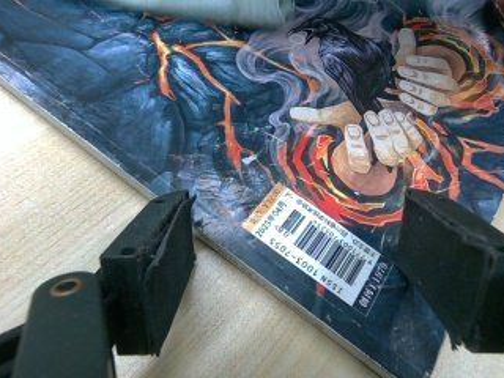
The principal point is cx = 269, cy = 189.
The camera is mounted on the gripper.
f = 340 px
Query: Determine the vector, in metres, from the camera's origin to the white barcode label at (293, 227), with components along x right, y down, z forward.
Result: [0.008, 0.012, 0.112]
